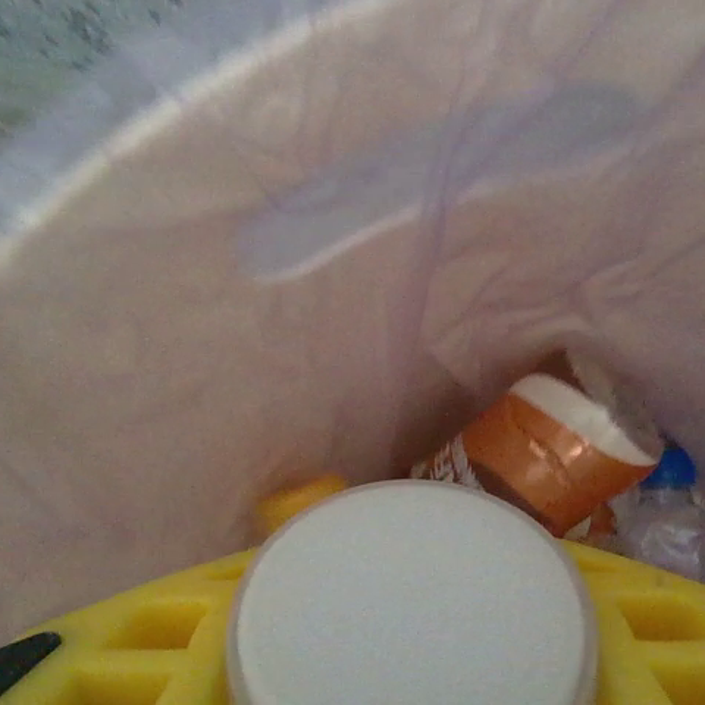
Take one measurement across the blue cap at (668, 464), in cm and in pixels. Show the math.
Real size ≈ 2.0 cm
Endpoints: (668, 448), (668, 488)
Apparent size = 488 - 448 = 40 px
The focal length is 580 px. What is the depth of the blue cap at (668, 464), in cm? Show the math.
Depth = focal length · real size / apparent size = 580 · 2.0 / 40 = 29.0 cm
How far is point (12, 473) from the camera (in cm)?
10.3
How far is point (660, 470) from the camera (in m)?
0.296
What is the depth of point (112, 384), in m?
0.112
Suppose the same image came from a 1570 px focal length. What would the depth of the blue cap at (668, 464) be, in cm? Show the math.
Depth = focal length · real size / apparent size = 1570 · 2.0 / 40 = 78.5 cm
